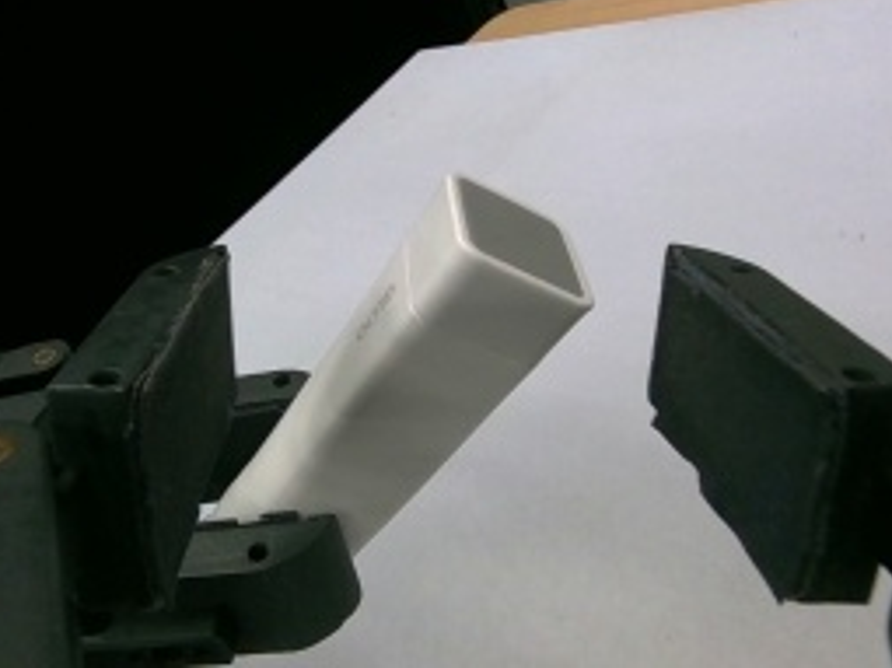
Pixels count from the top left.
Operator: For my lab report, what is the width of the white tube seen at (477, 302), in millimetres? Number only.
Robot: 21
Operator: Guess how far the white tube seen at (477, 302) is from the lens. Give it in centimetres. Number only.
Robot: 8.8
